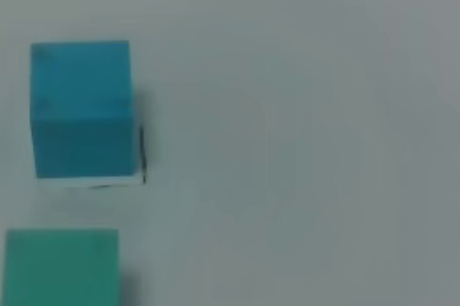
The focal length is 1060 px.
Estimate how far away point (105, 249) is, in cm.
37.6
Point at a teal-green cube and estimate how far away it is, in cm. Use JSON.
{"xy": [58, 299], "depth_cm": 36.3}
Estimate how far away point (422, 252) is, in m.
0.424
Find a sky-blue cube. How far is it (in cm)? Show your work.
Pixel: (81, 105)
Endpoints: (82, 43), (86, 180)
Apparent size = sqrt((86 - 82)**2 + (180 - 43)**2) = 137 px
Real size ~ 5.6 cm
Depth = focal length * real size / apparent size = 1060 * 5.6 / 137 = 43.3 cm
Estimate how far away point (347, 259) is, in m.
0.421
